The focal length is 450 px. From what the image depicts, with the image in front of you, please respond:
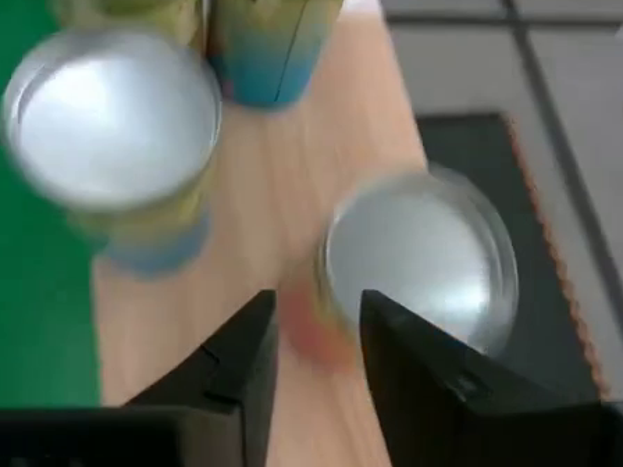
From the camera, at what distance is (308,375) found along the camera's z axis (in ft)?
0.765

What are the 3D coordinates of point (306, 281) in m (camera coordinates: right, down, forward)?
(-0.003, 0.026, 0.248)

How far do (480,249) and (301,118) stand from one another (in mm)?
149

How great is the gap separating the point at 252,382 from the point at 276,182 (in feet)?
0.664

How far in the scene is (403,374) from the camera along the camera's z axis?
79mm

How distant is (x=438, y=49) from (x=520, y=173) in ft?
1.729

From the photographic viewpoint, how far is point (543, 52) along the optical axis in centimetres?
176.3

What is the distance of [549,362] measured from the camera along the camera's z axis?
133.4 cm

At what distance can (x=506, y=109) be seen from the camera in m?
1.627

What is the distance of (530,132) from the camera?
5.300ft

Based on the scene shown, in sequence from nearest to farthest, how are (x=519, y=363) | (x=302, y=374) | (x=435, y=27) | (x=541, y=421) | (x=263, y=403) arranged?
(x=541, y=421) < (x=263, y=403) < (x=302, y=374) < (x=519, y=363) < (x=435, y=27)

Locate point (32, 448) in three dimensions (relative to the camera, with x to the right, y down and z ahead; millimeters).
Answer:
(-22, 17, 33)

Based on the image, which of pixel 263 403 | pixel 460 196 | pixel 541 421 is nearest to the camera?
pixel 541 421

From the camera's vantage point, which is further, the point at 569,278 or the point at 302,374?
the point at 569,278

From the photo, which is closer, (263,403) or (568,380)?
(263,403)

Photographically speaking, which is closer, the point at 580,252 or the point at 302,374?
the point at 302,374

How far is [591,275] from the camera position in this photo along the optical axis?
4.863 ft

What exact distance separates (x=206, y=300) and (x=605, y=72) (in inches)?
81.57

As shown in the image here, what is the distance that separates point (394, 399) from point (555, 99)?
1904mm

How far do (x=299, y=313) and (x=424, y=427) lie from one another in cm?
17.2

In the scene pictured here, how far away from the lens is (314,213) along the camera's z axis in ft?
0.857

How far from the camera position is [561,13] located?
185.5 cm

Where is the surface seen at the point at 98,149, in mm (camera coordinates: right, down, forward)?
(-70, -28, 145)
